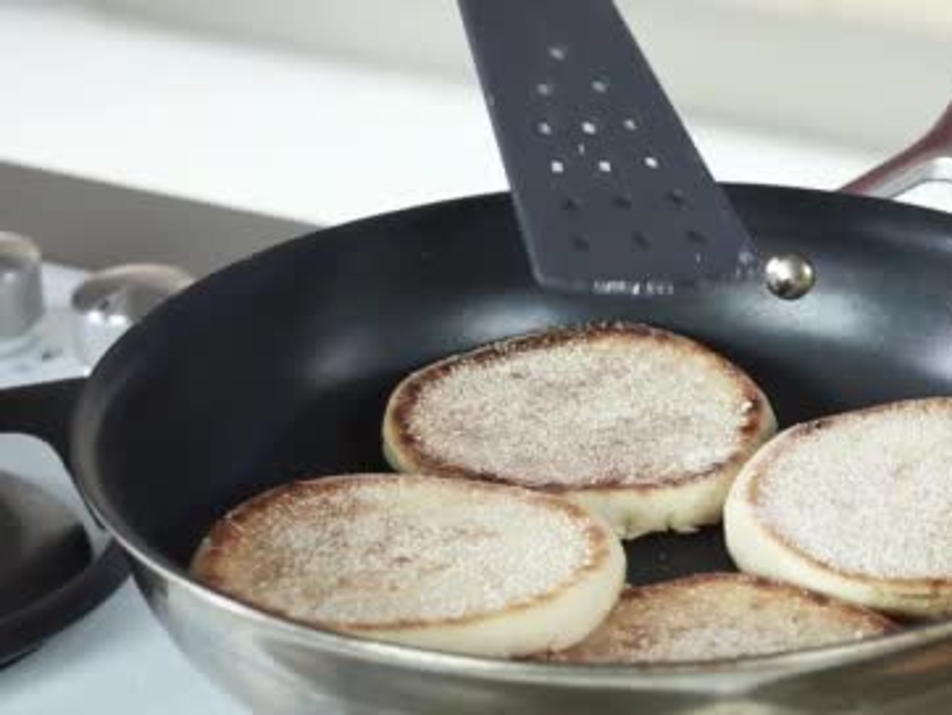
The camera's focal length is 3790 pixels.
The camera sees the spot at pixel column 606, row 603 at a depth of ninety-eight centimetres.
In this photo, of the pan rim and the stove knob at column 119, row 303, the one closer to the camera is the pan rim.
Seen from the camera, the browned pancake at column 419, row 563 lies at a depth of ninety-nine centimetres.
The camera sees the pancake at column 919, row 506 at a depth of one hundred three centimetres.
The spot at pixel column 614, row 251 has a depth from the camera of one hundred four centimetres.
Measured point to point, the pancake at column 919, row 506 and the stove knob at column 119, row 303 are twenty-nine centimetres apart.
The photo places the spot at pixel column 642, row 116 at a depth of one hundred eight centimetres.
